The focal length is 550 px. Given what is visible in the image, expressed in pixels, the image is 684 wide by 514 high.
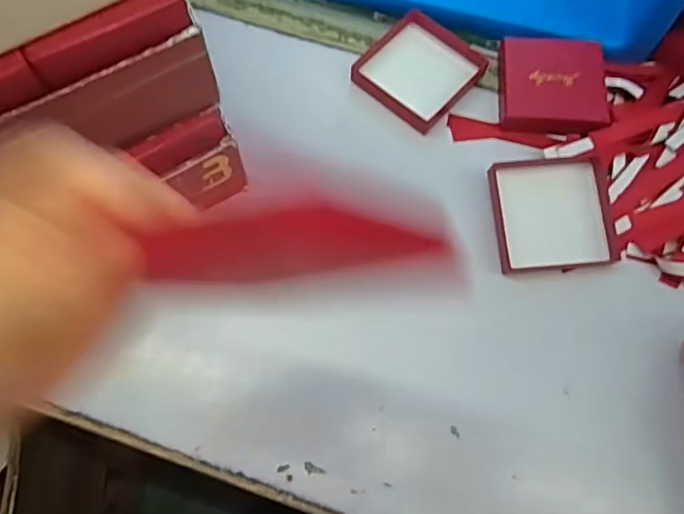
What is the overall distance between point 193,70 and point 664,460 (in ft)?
1.414

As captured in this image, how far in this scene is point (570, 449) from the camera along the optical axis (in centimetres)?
40.3

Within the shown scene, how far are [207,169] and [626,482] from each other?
38.9 centimetres

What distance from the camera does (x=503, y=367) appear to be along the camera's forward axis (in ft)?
1.386

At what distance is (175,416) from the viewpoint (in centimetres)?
40.9

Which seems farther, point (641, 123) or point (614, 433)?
point (641, 123)

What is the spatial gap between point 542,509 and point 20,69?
0.434 metres

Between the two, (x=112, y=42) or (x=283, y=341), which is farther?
(x=283, y=341)

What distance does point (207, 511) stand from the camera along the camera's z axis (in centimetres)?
98.8

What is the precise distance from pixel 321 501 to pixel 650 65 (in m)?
0.481

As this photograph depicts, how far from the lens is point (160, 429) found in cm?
40.5

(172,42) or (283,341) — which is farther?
(283,341)

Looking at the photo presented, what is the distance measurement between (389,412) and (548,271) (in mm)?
175

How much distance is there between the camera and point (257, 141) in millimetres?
491

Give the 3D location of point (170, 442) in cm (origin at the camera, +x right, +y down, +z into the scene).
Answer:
(-12.6, 13.7, 40.2)

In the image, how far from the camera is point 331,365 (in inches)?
16.36

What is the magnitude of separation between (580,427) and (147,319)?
0.340 meters

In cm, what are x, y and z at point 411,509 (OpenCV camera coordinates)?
(4.9, 17.9, 38.7)

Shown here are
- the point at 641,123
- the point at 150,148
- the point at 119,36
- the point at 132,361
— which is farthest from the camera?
the point at 641,123

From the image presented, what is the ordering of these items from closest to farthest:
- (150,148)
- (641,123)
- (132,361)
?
(150,148)
(132,361)
(641,123)

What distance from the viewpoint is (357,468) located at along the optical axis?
15.57 inches

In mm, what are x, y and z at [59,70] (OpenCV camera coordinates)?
(-156, -103, 302)

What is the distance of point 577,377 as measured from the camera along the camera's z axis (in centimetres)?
42.0
